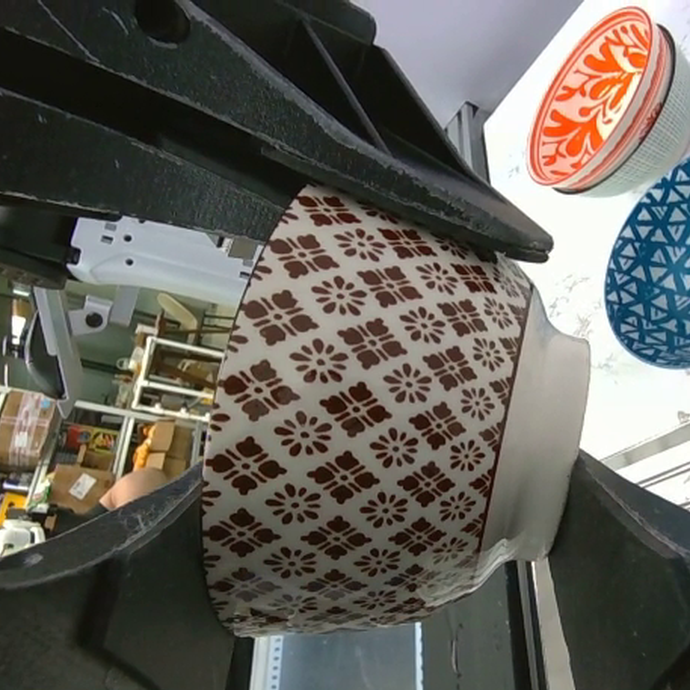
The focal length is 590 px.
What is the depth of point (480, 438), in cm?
10.5
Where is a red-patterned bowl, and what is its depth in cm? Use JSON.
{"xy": [598, 104], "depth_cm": 41.5}
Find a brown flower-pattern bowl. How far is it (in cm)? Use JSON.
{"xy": [397, 418], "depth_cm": 9.9}
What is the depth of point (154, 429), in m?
3.510
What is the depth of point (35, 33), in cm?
10.1
